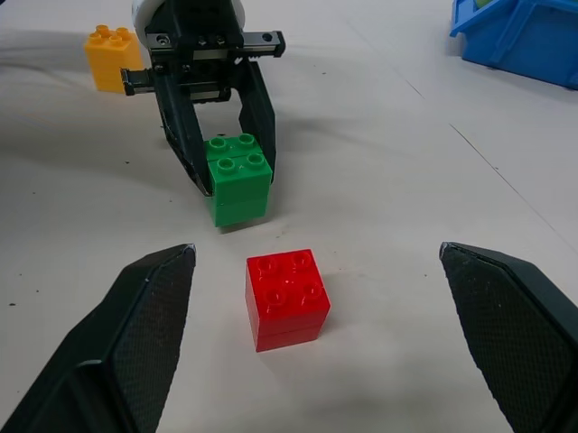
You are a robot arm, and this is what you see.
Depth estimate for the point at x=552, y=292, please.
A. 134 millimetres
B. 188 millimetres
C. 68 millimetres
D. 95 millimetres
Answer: C
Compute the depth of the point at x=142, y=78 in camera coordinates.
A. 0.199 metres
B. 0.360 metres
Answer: A
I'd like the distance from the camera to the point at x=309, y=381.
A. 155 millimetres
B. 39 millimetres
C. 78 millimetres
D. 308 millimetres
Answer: A
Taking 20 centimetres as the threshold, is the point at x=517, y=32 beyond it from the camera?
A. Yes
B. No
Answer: A
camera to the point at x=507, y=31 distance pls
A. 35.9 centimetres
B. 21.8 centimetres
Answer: A
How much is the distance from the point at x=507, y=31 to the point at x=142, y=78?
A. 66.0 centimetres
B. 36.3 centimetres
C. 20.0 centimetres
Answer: B
